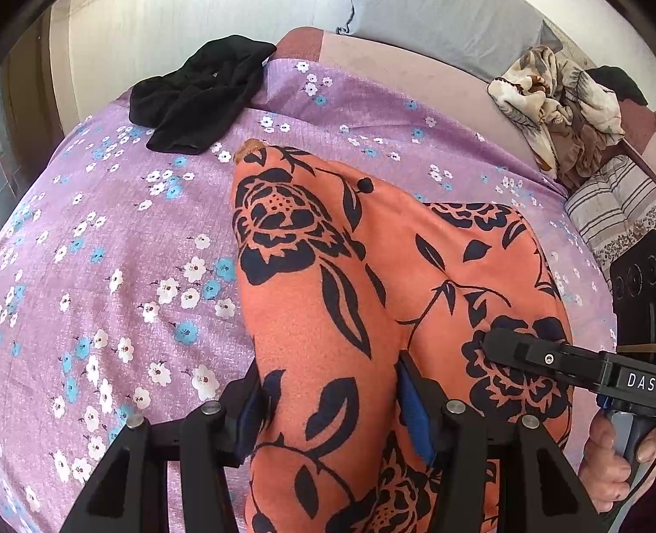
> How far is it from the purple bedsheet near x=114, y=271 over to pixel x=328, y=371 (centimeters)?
Around 24.9 centimeters.
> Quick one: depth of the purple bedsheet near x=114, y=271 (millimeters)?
It's 203 millimeters away.
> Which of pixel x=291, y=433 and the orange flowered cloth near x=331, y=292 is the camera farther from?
I'd go with the orange flowered cloth near x=331, y=292.
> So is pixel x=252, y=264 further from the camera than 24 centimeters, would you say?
no
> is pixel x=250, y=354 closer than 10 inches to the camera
yes
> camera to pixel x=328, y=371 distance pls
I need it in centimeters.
Close to 7.9 centimeters.
